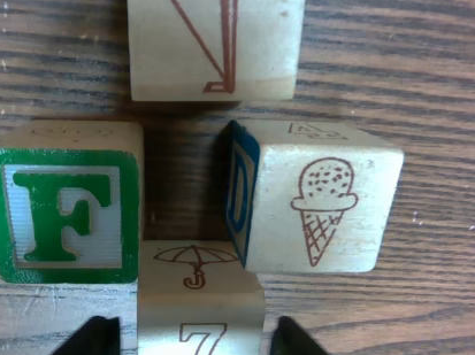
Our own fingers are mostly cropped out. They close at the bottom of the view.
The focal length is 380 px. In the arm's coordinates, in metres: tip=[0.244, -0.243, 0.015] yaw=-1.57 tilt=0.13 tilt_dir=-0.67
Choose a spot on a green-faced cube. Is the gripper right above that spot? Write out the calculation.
Green-faced cube: pixel (62, 167)
Going straight down, the gripper lands at: (179, 339)
Offset right in the picture: about -0.023 m
Offset up in the picture: about 0.047 m
Picture right, in the arm's axes = (cos(yaw), sin(yaw)) = (cos(-1.57), sin(-1.57)) = (0.001, -1.000)
Picture up, in the arm's axes = (-sin(yaw), cos(yaw)) = (1.000, 0.001)
Move = offset right * picture right + offset up * picture up = -0.023 * (0.001, -1.000) + 0.047 * (1.000, 0.001) = (0.047, 0.023) m
New position = tip + move = (0.244, -0.243) + (0.047, 0.023) = (0.291, -0.220) m
Distance to move = sqrt(0.047^2 + 0.023^2) = 0.052 m
Lined up (within 0.02 m)? 0.052 >= 0.02, so no
